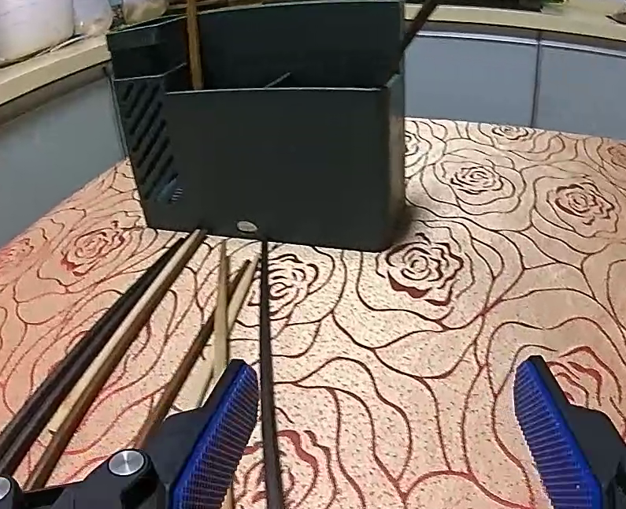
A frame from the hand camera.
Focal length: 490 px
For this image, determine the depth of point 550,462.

8 cm

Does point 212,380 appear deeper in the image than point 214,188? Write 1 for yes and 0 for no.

0

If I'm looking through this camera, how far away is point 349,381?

23 cm

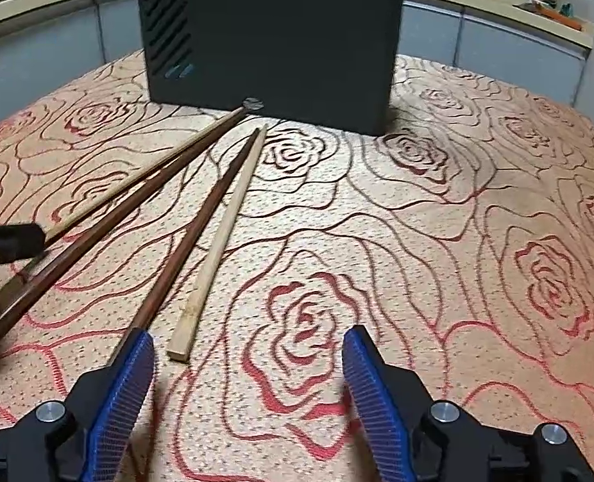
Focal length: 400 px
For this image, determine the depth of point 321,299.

17 cm

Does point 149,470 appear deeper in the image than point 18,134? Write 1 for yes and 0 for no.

0

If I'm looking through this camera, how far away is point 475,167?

27 cm

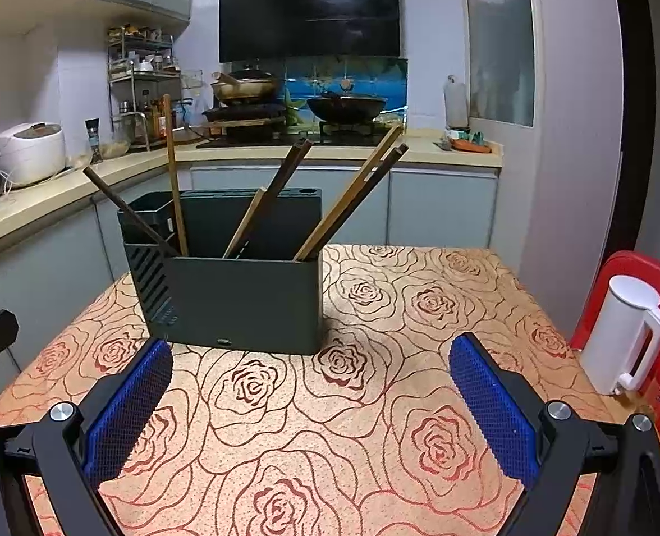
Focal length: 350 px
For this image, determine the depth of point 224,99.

124 cm

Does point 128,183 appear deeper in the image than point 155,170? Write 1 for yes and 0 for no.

0

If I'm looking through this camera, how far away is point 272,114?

126 cm

